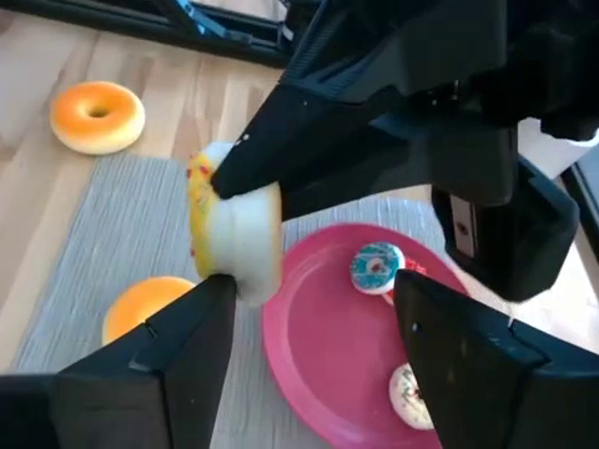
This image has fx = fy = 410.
Question: Which half of the picture would contain the small cream donut located at (96,117), left or right, after a flip that keeps the left and right edges where they are?
Answer: Left

Question: After a horizontal flip of the picture, which one should I tell a viewer is the leftmost, the blue-white donut located at (379,260) or the small cream donut located at (96,117)?
Answer: The blue-white donut

Question: If objects in the photo were listed from top to bottom, which of the small cream donut located at (96,117) or the blue-white donut located at (379,260) would come earlier?
Answer: The small cream donut

Question: If the camera image were accidentally flipped horizontally once, which side of the gripper would the blue-white donut located at (379,260) be on, right or left?
Answer: Left

